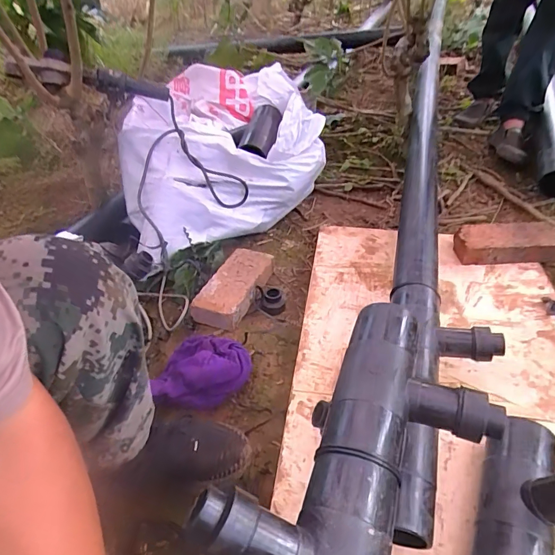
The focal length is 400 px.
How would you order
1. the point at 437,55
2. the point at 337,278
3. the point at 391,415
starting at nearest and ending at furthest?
the point at 391,415, the point at 337,278, the point at 437,55

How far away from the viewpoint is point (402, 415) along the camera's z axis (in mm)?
459

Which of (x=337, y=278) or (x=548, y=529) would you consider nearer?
(x=548, y=529)

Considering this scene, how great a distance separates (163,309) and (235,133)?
1.707ft

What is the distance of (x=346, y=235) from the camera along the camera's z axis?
1.111 m

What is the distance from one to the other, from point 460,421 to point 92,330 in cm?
40.5

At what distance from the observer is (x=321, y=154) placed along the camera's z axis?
1.117 m

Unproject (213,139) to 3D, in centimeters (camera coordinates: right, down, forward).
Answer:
(-16.3, -35.3, 103.6)

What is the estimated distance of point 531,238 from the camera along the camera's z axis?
1020 millimetres

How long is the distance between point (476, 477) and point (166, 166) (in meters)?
0.925

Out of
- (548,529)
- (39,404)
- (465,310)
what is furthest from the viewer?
(465,310)

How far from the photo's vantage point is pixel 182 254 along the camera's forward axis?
1.013m

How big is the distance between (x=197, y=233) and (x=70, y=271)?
696 mm

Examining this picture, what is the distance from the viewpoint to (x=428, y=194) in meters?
1.282

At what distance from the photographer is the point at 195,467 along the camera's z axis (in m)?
0.648

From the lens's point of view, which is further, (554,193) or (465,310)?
(554,193)

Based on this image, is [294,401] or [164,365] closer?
[294,401]

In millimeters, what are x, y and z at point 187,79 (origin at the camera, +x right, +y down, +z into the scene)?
(-279, -613, 1251)

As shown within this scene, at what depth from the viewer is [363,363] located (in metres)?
0.497

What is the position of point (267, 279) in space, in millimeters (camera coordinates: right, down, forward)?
(-25, 6, 1035)

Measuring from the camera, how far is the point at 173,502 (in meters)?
0.634

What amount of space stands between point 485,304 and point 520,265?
0.185 meters

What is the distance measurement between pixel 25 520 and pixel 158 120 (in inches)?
43.51
